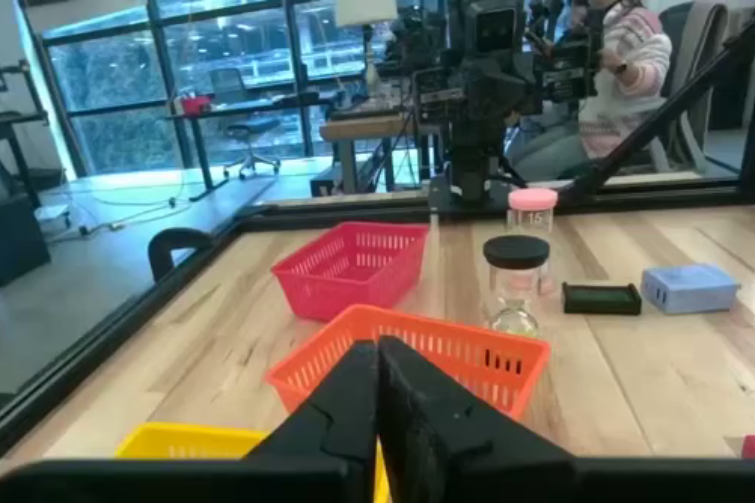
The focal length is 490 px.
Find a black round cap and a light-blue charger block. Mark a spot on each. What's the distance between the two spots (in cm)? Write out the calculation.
Black round cap: pixel (510, 250), depth: about 35.1 cm
Light-blue charger block: pixel (687, 288), depth: about 41.3 cm
Difference across the image: about 17.8 cm
Depth difference = 41.3 - 35.1 = 6.2 cm
Distance = sqrt(difference across the image^2 + depth difference^2) = sqrt(17.8^2 + 6.2^2) = 18.8 cm
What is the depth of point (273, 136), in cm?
459.5
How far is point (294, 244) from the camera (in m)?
0.718
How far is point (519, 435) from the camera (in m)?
0.063
